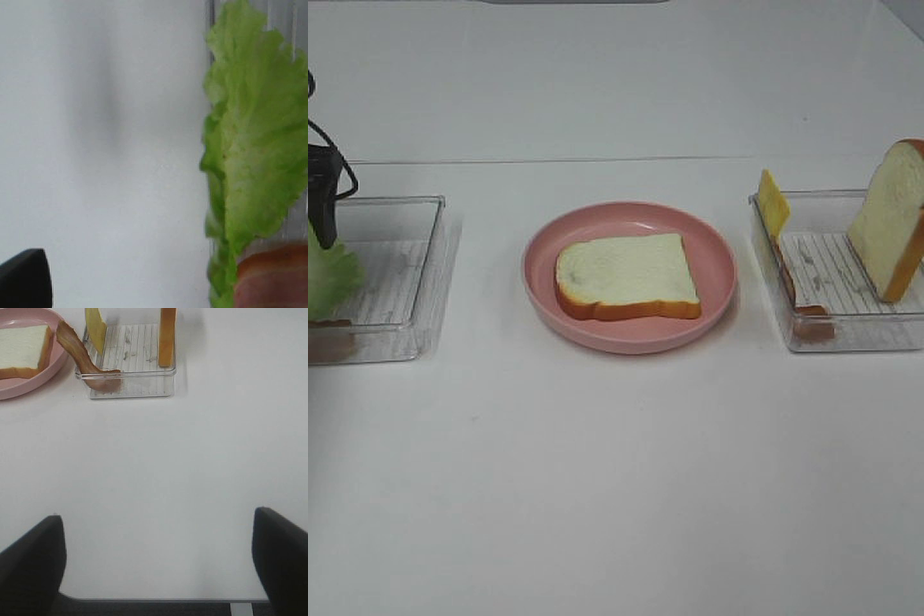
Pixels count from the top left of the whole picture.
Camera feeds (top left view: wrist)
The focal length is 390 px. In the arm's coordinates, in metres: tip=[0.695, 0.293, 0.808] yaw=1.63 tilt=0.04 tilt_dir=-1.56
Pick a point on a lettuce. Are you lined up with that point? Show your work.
Lettuce: pixel (263, 150)
Where the gripper would land: (210, 178)
Offset right in the picture ≈ 0.024 m
Offset up in the picture ≈ 0.021 m
Picture right, in the arm's axes = (cos(yaw), sin(yaw)) = (cos(1.63), sin(1.63)) = (-0.059, 0.998)
Picture up, in the arm's axes = (-sin(yaw), cos(yaw)) = (-0.998, -0.059)
Move = offset right * picture right + offset up * picture up = 0.024 * (-0.059, 0.998) + 0.021 * (-0.998, -0.059) = (-0.022, 0.023) m
Target = tip + move = (0.695, 0.293) + (-0.022, 0.023) = (0.673, 0.316) m
Distance to move = sqrt((-0.022)^2 + 0.023^2) = 0.032 m
Lined up (within 0.02 m)? 0.032 >= 0.02, so no
